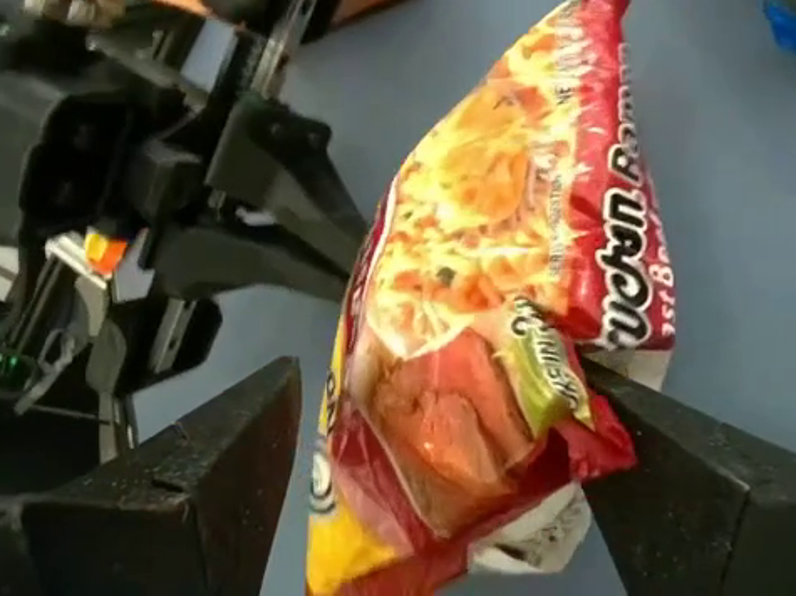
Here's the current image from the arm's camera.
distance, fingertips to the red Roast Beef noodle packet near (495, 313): 21mm
